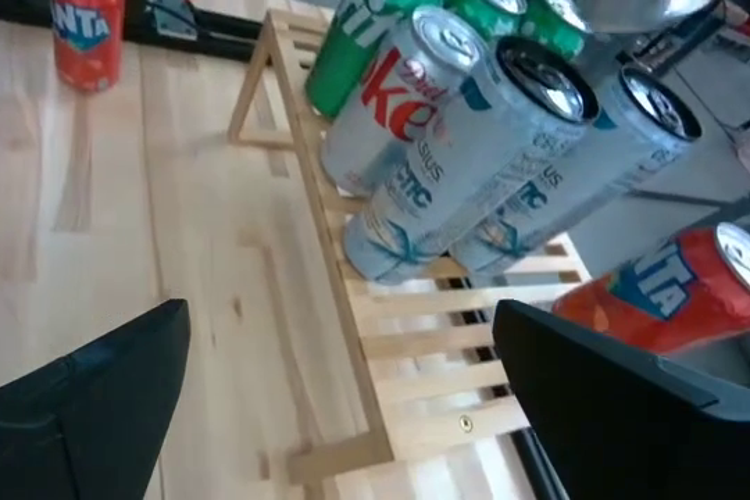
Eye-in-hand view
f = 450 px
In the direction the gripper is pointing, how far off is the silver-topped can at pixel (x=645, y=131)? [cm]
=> approx. 13.3 centimeters
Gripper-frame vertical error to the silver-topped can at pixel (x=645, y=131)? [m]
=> up 0.031 meters
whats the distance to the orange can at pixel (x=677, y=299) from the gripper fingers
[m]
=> approx. 0.254 meters
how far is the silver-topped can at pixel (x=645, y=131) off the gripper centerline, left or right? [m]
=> right 0.156 meters
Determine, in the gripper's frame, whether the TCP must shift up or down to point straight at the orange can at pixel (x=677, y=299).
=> down
